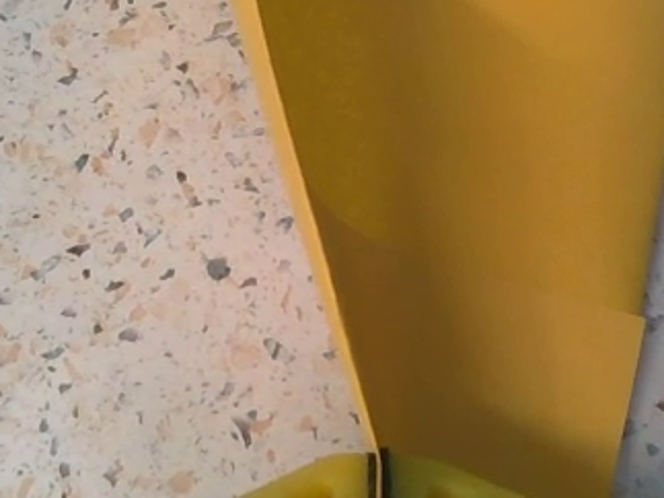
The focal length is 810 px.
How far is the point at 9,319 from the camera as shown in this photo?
0.125 m

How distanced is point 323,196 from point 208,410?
0.035 meters

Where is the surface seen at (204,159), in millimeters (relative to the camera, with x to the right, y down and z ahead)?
(-20, -14, 130)

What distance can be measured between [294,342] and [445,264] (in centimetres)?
2.4

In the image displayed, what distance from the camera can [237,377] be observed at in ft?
0.383

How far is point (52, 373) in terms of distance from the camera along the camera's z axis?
12.1cm

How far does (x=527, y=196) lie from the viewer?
118 mm

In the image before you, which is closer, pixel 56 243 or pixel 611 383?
pixel 611 383

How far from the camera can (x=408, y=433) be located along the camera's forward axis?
105mm

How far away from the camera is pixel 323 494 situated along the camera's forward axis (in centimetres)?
8.2

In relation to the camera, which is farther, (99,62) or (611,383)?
(99,62)

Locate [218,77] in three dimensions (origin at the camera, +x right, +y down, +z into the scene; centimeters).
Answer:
(-1.9, -2.9, 13.5)

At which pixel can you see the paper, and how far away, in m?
[471, 112], 0.123 m

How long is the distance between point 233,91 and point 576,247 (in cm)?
6.1

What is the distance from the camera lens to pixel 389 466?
86 millimetres

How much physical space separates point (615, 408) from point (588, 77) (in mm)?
51

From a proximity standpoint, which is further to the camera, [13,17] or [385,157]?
[13,17]

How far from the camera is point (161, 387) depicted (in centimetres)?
11.8
